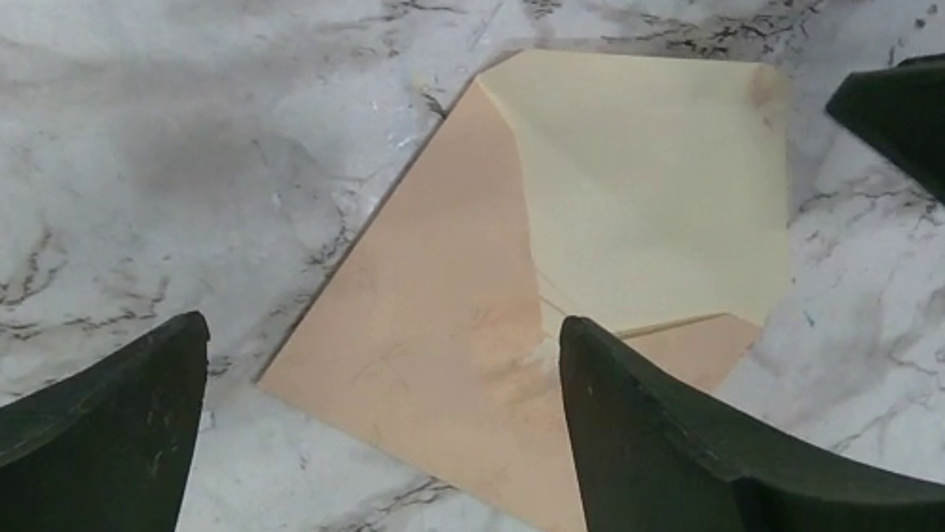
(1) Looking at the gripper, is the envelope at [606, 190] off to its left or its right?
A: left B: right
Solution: B: right
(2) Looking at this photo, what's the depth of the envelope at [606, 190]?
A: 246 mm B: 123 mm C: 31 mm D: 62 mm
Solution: A: 246 mm
